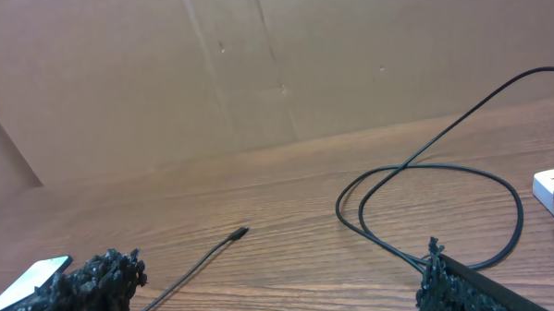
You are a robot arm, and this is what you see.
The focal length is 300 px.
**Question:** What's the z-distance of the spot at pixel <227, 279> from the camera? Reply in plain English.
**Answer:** Its depth is about 351 mm.

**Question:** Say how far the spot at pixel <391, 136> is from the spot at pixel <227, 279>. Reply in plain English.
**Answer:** Approximately 382 mm.

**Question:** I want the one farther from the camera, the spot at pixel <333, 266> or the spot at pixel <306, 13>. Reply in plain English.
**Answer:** The spot at pixel <306, 13> is further.

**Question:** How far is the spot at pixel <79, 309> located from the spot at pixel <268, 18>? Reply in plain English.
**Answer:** 575 mm or so.

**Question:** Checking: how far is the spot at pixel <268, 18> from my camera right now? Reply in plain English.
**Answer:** Roughly 563 mm.

